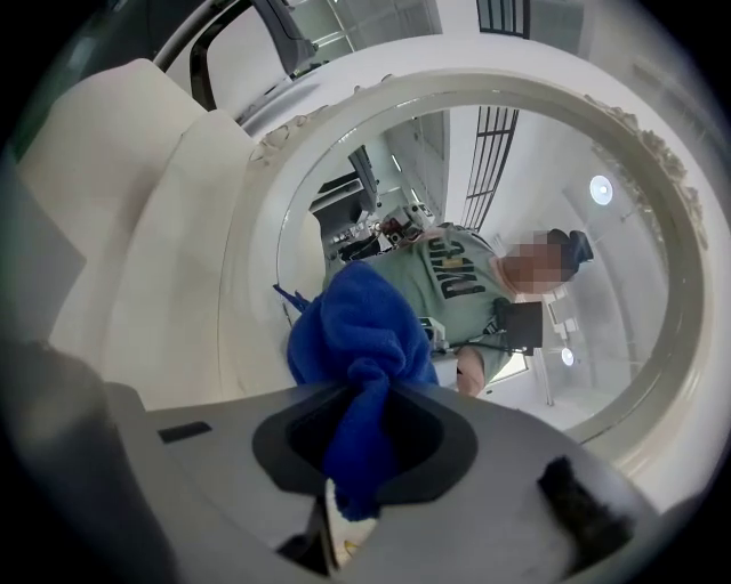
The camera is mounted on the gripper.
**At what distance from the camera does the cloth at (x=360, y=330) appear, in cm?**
The camera sees the cloth at (x=360, y=330) at a depth of 10.4 cm.

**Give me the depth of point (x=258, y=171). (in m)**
Point (x=258, y=171) has a depth from the camera of 0.222 m.

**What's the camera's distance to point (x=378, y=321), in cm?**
Along the camera's viewing axis, point (x=378, y=321) is 10.6 cm out.

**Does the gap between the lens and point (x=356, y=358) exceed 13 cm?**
no

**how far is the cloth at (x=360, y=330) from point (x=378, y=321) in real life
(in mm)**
As the crow flies, point (x=378, y=321) to the cloth at (x=360, y=330) is 13 mm.

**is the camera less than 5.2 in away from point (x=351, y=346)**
yes

